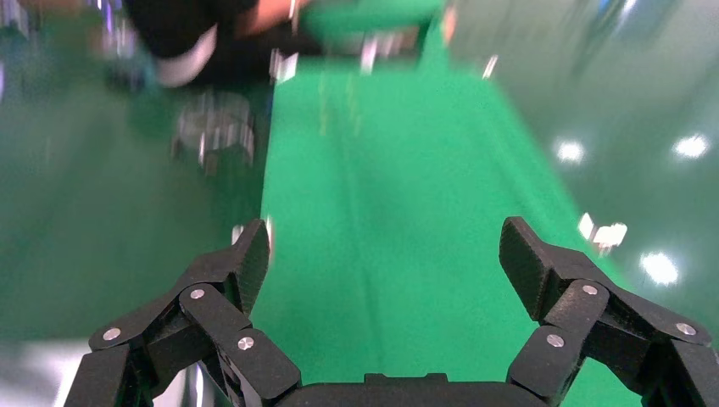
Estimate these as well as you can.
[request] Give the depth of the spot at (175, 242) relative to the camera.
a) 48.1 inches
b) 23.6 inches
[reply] a
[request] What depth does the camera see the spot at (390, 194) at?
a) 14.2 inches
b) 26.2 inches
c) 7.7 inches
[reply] b
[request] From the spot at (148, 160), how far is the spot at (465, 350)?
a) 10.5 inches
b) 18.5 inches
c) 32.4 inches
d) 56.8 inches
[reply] d
